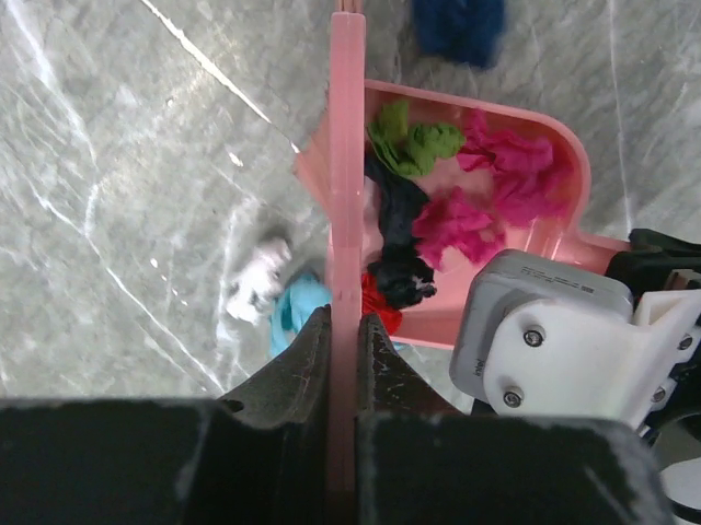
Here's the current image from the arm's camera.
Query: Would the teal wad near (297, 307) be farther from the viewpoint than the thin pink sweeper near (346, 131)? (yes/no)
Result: yes
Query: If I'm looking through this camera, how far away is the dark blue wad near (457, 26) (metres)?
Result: 0.211 m
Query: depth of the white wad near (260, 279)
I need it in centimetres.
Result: 27.5 cm
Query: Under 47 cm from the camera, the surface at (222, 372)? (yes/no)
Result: yes
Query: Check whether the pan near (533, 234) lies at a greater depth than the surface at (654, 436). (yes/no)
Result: yes
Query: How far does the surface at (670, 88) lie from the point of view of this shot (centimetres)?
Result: 24.6 cm
